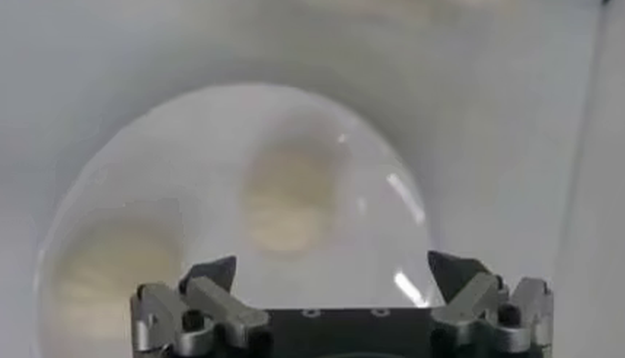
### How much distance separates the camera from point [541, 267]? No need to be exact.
That's 502 millimeters.

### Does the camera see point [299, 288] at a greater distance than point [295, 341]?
yes

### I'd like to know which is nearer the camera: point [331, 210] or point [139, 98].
That's point [139, 98].

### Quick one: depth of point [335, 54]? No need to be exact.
Around 410 millimeters.

